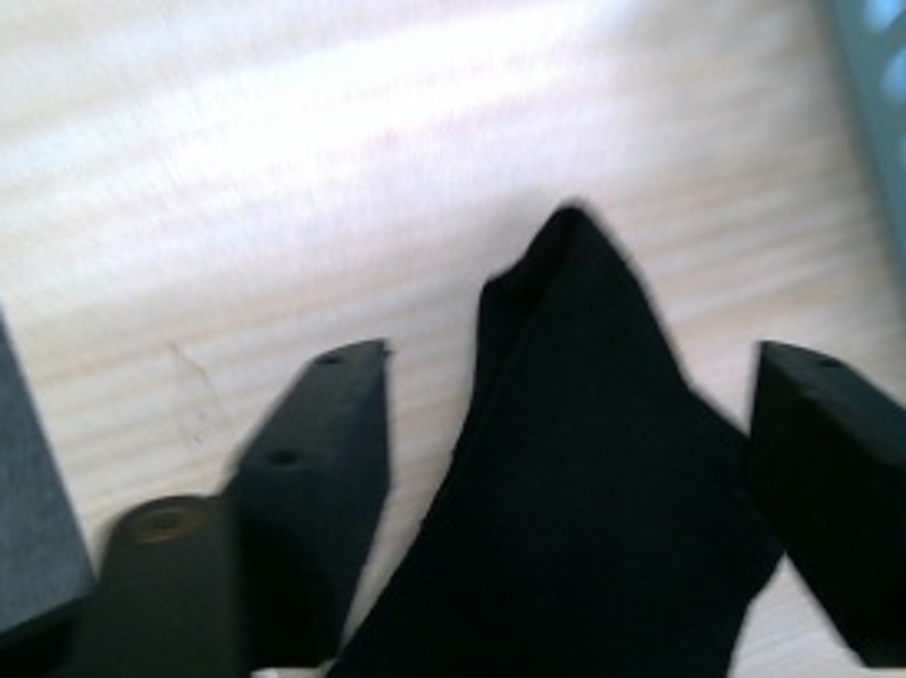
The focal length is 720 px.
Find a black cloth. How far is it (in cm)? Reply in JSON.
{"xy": [530, 673], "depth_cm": 16.2}
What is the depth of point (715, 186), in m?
0.16
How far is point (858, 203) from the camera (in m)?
0.17
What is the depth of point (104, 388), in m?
0.15
